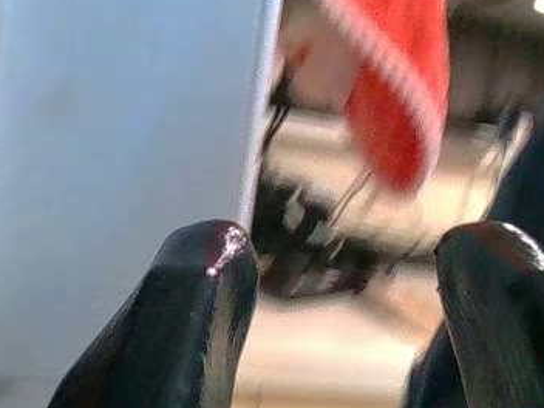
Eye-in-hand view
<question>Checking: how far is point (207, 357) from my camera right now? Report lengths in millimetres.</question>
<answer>69 millimetres</answer>
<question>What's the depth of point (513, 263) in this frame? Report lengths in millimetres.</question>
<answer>81 millimetres</answer>
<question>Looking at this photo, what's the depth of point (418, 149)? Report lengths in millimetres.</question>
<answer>428 millimetres</answer>
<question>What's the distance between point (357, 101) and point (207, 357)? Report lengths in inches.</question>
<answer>15.5 inches</answer>
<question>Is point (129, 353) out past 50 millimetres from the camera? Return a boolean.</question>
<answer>true</answer>
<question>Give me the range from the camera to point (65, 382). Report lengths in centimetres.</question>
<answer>6.7 centimetres</answer>
